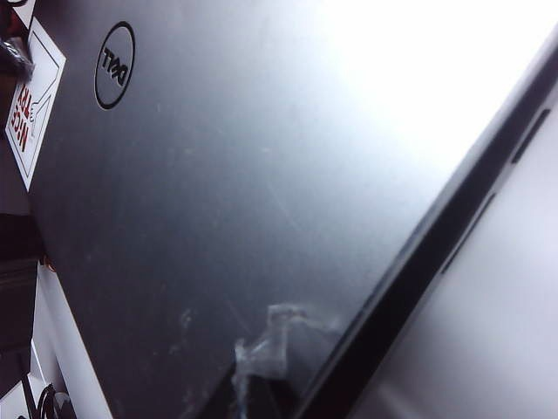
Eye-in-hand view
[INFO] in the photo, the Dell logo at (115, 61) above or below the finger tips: Above.
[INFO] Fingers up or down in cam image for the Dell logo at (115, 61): Up.
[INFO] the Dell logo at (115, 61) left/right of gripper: Left.
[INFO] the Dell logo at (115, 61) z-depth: 20.1 cm.
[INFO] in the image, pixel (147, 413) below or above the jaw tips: Below.
